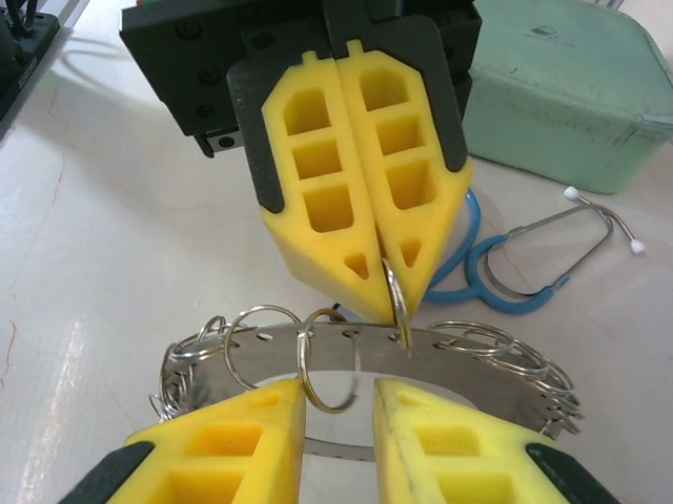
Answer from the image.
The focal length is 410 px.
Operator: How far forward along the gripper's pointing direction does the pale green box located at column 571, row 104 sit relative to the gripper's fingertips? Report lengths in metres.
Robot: About 0.309m.
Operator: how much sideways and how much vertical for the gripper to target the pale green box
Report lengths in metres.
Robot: Right by 0.202m, up by 0.027m.
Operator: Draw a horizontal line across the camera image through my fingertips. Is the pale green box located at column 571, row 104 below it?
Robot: No.
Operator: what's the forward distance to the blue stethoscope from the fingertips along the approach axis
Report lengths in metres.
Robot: About 0.195m.
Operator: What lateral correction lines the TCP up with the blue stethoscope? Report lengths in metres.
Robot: Right by 0.145m.
